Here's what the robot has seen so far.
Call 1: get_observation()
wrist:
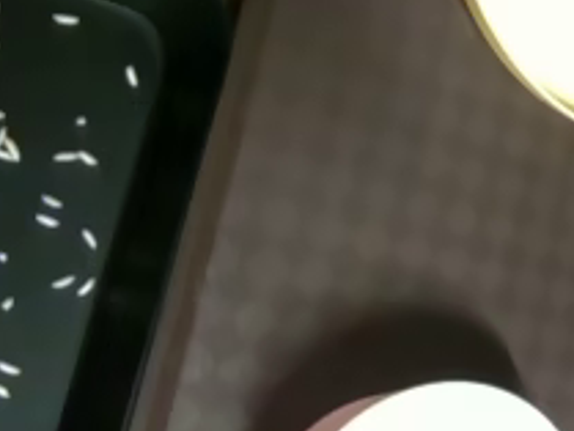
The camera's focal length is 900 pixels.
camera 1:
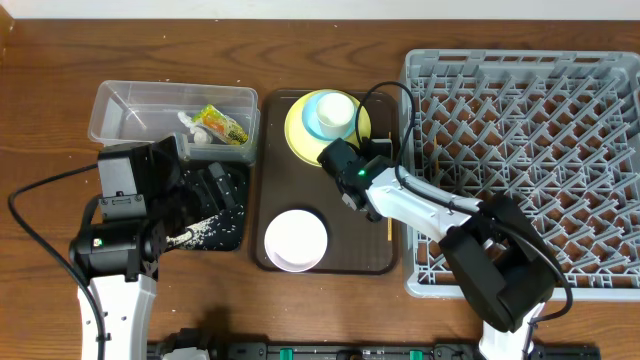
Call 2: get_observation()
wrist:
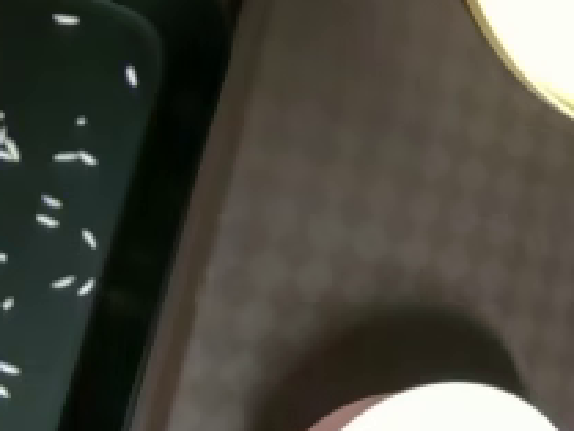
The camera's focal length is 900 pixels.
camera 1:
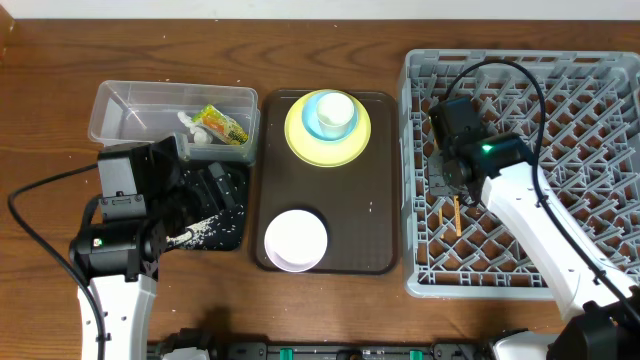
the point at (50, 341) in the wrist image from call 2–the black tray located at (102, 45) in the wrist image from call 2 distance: 9.2 cm
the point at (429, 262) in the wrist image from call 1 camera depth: 32.8 cm
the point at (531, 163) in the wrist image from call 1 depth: 34.5 cm
